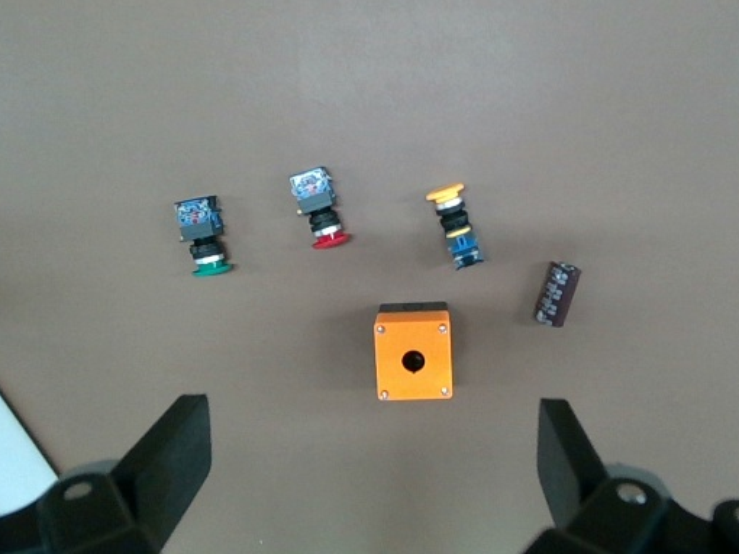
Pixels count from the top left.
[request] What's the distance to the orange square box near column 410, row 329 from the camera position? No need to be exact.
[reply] 532 millimetres
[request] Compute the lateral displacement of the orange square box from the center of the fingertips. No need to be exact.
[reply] right 9 millimetres
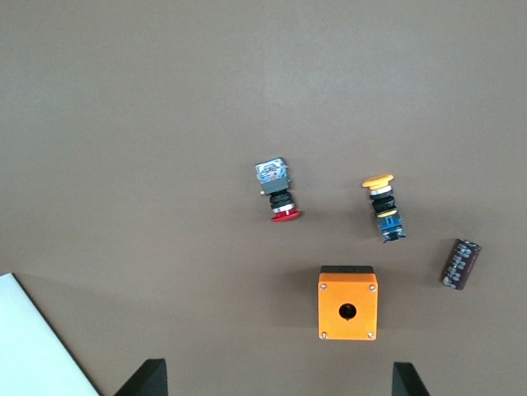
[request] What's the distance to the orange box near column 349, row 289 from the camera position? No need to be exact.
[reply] 471 millimetres
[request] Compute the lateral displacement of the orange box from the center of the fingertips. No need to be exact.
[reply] right 63 millimetres
